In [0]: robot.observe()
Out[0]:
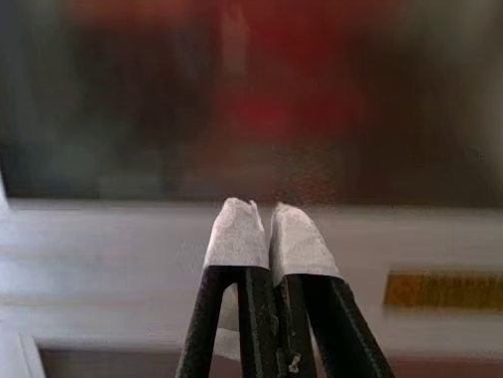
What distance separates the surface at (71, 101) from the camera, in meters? 0.338 m
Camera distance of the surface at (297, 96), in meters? 0.335 m
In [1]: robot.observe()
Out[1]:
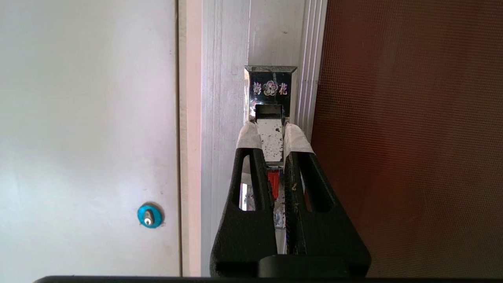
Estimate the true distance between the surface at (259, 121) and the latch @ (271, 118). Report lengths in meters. 0.007 m
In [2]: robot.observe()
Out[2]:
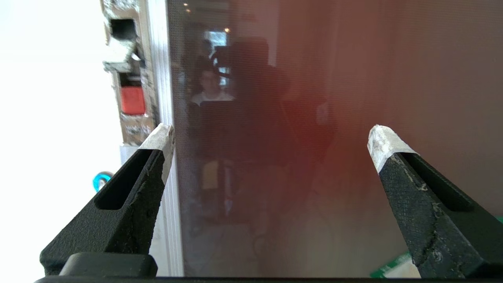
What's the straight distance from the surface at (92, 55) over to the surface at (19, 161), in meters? 0.269 m
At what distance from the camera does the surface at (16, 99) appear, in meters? 0.450 m
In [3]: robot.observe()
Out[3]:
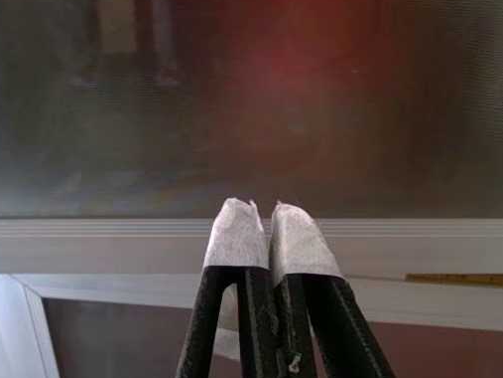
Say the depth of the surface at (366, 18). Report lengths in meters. 0.309 m
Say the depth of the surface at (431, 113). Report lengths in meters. 0.332 m
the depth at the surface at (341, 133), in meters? 0.340 m
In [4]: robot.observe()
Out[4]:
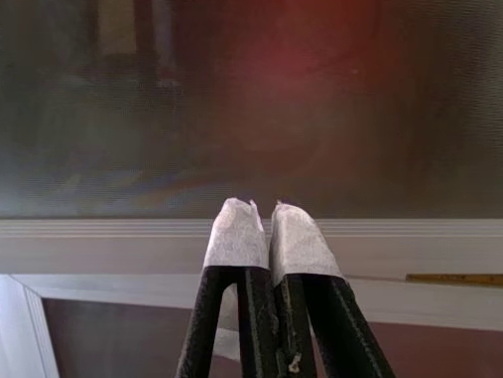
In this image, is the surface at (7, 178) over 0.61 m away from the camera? no
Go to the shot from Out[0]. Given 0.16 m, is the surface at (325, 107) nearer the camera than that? no
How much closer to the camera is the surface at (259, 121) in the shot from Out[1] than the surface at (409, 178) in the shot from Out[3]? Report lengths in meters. 0.210 m
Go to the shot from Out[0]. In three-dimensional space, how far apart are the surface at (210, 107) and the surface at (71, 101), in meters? 0.074 m
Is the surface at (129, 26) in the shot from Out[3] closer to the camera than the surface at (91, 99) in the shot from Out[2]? yes
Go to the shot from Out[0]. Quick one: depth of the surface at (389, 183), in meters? 0.355 m
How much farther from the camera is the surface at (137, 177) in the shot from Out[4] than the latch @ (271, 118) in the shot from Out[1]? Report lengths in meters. 0.219 m
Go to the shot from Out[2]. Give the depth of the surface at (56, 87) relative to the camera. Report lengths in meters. 0.438 m
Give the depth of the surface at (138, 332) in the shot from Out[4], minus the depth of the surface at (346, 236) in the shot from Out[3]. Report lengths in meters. 0.056 m
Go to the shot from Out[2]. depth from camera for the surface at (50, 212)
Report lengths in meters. 0.514 m
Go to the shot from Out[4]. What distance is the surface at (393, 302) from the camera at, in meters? 0.369 m
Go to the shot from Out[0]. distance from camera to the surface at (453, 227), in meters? 0.365 m
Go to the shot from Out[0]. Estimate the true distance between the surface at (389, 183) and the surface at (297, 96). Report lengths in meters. 0.070 m
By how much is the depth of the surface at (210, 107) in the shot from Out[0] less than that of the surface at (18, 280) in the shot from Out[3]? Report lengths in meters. 0.054 m
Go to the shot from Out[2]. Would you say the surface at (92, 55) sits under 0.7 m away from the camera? yes
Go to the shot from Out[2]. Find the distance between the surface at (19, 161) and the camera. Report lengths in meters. 0.487 m
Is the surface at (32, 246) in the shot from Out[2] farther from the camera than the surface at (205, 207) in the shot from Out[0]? yes
